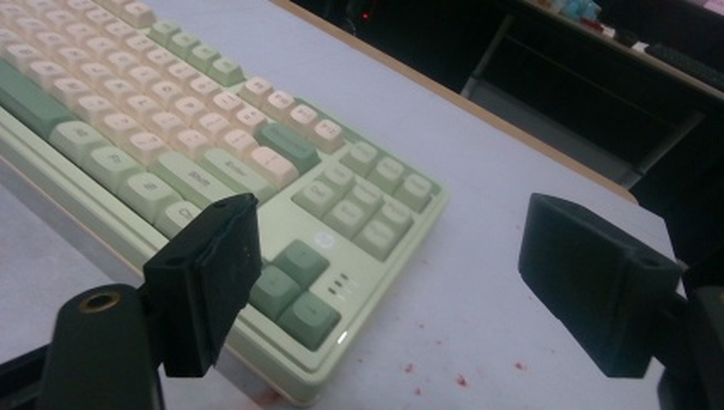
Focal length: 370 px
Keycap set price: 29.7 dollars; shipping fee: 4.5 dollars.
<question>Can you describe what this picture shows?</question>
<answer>A green and cream keyboard sits on a pale tabletop with a few small red marks, seen between the two dark jaws of a gripper.</answer>
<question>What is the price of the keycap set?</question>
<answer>29.7 dollars</answer>
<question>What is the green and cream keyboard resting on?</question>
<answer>A pale tabletop</answer>
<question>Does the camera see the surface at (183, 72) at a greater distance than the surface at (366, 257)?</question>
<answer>Yes.</answer>
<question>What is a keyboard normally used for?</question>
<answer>It is used for typing text and commands into a computer.</answer>
